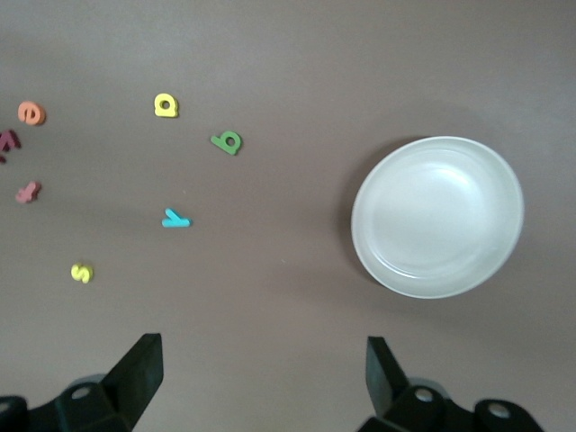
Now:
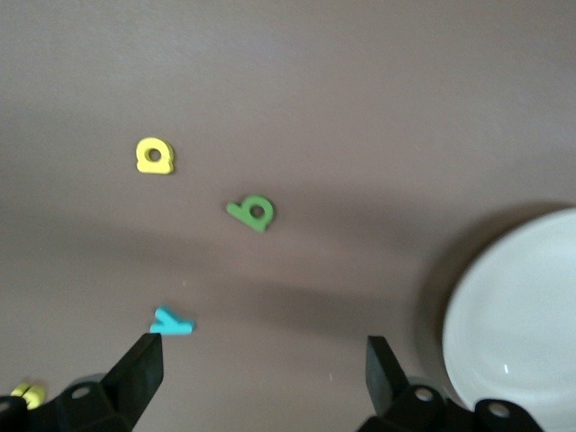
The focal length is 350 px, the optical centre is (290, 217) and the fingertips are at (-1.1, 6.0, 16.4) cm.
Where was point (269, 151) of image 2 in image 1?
[237, 102]
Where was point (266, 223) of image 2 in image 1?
[236, 149]
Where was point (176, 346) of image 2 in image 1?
[180, 236]
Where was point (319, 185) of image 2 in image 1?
[270, 124]
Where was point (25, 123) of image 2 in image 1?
[85, 85]
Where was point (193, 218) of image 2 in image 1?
[189, 146]
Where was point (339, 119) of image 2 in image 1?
[281, 80]
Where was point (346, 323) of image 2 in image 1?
[291, 218]
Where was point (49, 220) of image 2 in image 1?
[98, 149]
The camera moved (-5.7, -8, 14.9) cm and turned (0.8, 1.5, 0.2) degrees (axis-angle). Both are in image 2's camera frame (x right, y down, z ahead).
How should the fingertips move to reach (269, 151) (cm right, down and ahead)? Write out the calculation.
Same point in image 1: (237, 102)
Lens distortion: small
Without the rotation = (237, 102) rotated by (-0.8, -1.5, -0.2) degrees = (227, 107)
Shift in y = 107 - 151 = -44 px
Pixels from centre = 107 - 217 = -110 px
Depth = (focal length * move down - pixels from centre * move ahead) / shift = (350 * (-8) - (-110) * 14.9) / (-44) = (-2800 - (-1639)) / (-44) = -1161 / (-44) = 26.4 cm
Right of the camera = (x - centre x) * depth / focal length = (269 - 290) * 26.4 / 350 = -1.6 cm
Down from the camera = (y - centre y) * depth / focal length = (151 - 217) * 26.4 / 350 = -5.0 cm
From the fingertips = (right, down, depth) - fingertips = (-1.6, -5.0, 26.4) - (-1.1, 6.0, 16.4) = (-0.5, -11.0, 10.0) cm
Between the fingers? no
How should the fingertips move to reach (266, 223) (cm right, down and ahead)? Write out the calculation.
Same point in image 1: (236, 149)
Lens distortion: small
Without the rotation = (236, 149) rotated by (-0.8, -1.5, -0.2) degrees = (227, 154)
Shift in y = 154 - 223 = -69 px
Pixels from centre = 154 - 217 = -63 px
Depth = (focal length * move down - pixels from centre * move ahead) / shift = (350 * (-8) - (-63) * 14.9) / (-69) = (-2800 - (-938.7)) / (-69) = -1861.3 / (-69) = 27.0 cm
Right of the camera = (x - centre x) * depth / focal length = (266 - 290) * 27.0 / 350 = -1.9 cm
Down from the camera = (y - centre y) * depth / focal length = (223 - 217) * 27.0 / 350 = 0.5 cm
From the fingertips = (right, down, depth) - fingertips = (-1.9, 0.5, 27.0) - (-1.1, 6.0, 16.4) = (-0.8, -5.5, 10.6) cm
Between the fingers? no
